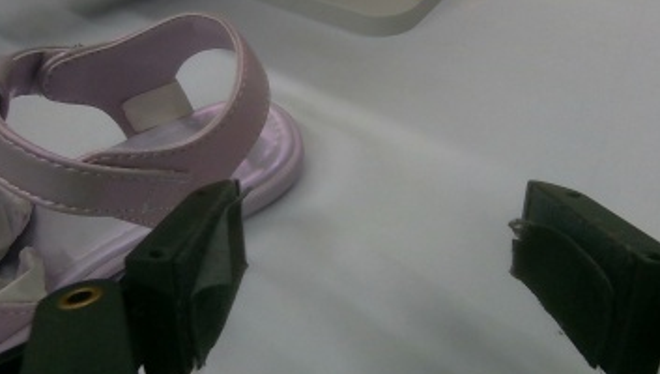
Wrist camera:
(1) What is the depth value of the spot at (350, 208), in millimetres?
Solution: 153 mm
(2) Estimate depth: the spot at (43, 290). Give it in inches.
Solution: 5.0 in
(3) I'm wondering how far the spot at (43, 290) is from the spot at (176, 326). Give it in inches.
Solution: 3.5 in
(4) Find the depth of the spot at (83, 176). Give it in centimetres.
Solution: 9.6 cm
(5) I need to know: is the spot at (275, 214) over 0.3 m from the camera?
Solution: No
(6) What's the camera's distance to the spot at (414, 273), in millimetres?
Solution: 135 mm
